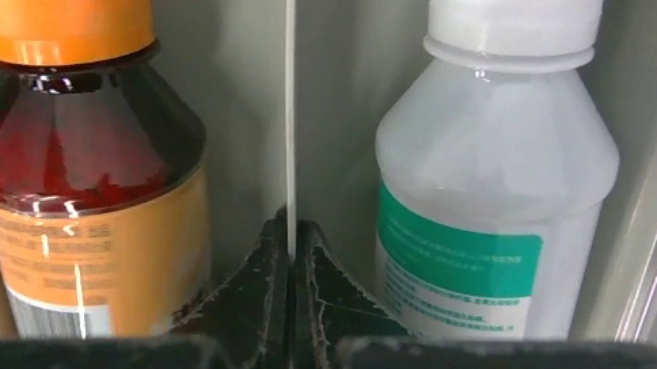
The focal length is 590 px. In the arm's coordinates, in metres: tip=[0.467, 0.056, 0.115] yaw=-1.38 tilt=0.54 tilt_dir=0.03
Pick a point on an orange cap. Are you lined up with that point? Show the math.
Orange cap: pixel (49, 11)
Going straight down, the gripper lands at: (286, 192)
Gap right in the image ≈ -0.047 m
Gap up in the image ≈ 0.057 m
Image right, in the arm's axes = (cos(yaw), sin(yaw)) = (cos(-1.38), sin(-1.38)) = (0.190, -0.982)
Image up, in the arm's axes = (-sin(yaw), cos(yaw)) = (0.982, 0.190)
Move = gap right × image right + gap up × image up = -0.047 × (0.190, -0.982) + 0.057 × (0.982, 0.190) = (0.047, 0.057) m
New position = tip + move = (0.467, 0.056) + (0.047, 0.057) = (0.514, 0.113) m
Distance to move = √(0.047² + 0.057²) = 0.074 m
Lined up (within 0.02 m)? 0.074 ≥ 0.02, so no
